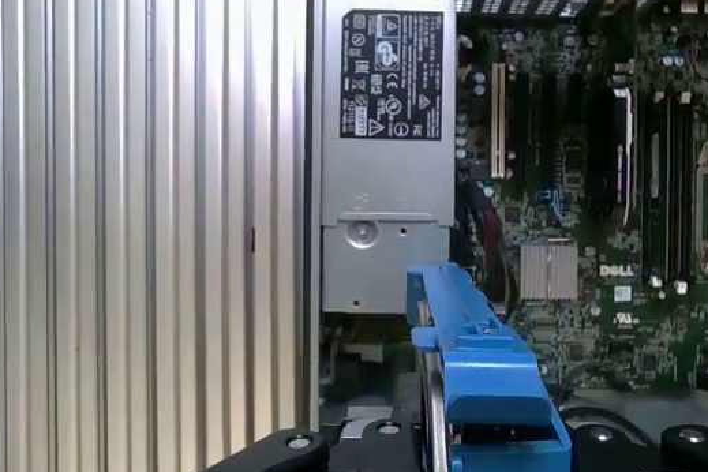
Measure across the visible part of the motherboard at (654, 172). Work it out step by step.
Physical size ≈ 28.8 cm
Endpoints: (652, 18), (657, 388)
Size in the image = sqrt((657 - 652)^2 + (388 - 18)^2) = 370 px
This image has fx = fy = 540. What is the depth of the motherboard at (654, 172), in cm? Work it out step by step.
Distance = focal length * physical size / size in the image = 540 * 28.8 / 370 = 42.0 cm
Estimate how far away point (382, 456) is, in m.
0.09
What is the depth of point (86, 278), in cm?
42.7
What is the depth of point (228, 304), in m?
0.43
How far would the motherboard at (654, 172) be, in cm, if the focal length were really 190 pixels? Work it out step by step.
Distance = focal length * physical size / size in the image = 190 * 28.8 / 370 = 14.8 cm
